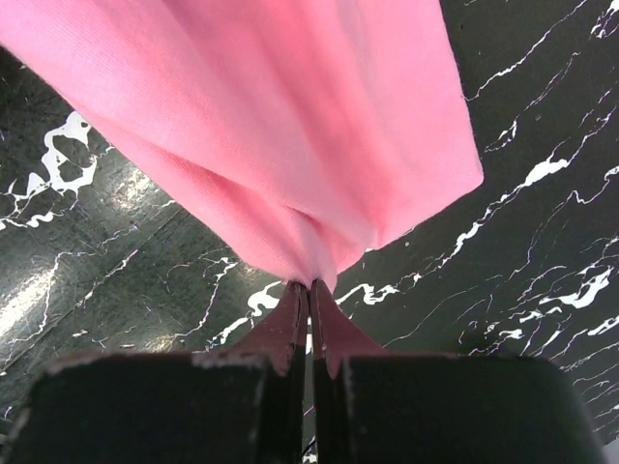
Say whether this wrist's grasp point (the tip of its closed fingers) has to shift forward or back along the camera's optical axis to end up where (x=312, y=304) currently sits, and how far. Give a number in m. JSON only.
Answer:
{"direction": "back", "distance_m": 0.032}

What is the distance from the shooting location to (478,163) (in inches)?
7.68

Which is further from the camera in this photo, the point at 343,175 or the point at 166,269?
the point at 166,269

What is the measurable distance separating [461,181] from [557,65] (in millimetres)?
76

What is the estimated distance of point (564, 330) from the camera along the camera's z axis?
0.305 metres

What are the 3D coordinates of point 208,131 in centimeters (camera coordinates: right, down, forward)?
(-3.6, -3.6, 12.9)

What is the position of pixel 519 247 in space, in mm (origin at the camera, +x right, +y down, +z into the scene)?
(137, 8, 250)

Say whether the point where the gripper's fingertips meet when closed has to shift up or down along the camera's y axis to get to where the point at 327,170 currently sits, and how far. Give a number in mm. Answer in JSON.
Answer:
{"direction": "up", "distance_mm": 50}

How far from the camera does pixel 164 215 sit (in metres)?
0.194

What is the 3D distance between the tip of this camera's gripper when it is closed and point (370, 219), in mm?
63

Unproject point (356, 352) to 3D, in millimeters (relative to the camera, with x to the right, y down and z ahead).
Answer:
(9, 24, 77)

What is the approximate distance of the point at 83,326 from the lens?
218 millimetres

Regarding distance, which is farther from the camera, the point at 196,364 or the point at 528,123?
the point at 528,123

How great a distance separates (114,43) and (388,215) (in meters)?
0.139

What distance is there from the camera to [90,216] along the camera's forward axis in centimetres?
18.7

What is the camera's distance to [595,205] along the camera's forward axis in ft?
0.802

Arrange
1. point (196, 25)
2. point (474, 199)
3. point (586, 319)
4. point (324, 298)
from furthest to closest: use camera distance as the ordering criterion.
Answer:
point (586, 319), point (474, 199), point (196, 25), point (324, 298)

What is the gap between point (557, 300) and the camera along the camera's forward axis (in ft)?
0.933

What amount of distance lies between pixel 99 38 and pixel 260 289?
0.494 feet

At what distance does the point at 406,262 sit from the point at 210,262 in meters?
0.120

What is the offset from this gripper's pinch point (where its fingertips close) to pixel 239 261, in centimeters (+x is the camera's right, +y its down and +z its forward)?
(-4.0, -0.5, 6.7)

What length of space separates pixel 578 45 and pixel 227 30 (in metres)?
0.174

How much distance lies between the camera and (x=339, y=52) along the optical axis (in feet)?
0.534

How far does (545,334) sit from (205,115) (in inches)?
12.13

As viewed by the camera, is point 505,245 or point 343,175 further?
point 505,245

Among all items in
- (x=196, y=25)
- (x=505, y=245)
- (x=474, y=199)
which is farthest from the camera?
(x=505, y=245)

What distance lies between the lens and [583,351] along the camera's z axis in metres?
0.325
